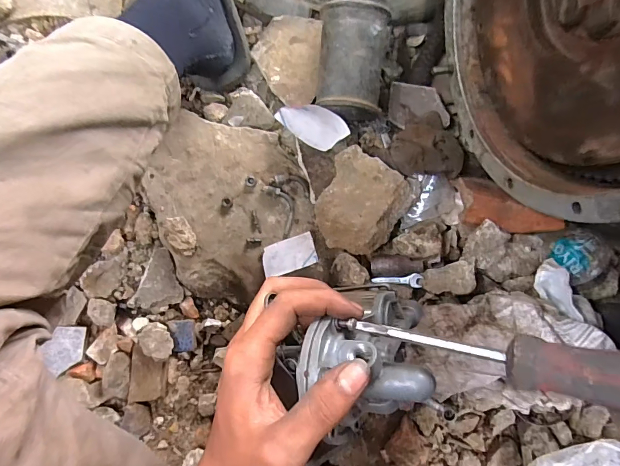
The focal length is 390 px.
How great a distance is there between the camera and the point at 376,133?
515 mm

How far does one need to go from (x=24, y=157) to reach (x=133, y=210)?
0.261m

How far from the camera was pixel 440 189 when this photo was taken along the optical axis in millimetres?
497

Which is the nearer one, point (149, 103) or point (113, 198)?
point (113, 198)

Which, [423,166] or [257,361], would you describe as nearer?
[257,361]

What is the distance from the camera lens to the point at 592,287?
1.588 feet

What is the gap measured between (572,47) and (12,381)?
44.0 centimetres

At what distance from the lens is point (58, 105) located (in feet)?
0.884

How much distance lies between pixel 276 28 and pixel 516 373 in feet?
1.588

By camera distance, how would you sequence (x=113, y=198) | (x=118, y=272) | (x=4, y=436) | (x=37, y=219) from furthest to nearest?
(x=118, y=272), (x=113, y=198), (x=37, y=219), (x=4, y=436)

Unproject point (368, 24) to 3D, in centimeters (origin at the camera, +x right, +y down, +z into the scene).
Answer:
(6.4, -22.8, 44.1)

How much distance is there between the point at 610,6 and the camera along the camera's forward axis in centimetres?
27.9

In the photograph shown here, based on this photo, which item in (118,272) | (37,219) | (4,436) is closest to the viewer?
(4,436)

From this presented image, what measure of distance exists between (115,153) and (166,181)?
196mm

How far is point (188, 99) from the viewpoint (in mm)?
511

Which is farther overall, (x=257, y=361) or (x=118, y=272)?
(x=118, y=272)

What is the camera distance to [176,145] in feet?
1.609

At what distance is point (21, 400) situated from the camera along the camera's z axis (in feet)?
0.623

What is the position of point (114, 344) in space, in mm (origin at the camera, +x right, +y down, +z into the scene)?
(-248, 142, 490)

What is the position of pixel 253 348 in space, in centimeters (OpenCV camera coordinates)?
(-3.2, 6.5, 21.6)

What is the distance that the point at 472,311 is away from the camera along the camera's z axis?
428mm

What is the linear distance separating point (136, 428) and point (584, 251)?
59.3 centimetres

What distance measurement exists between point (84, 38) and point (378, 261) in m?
0.370
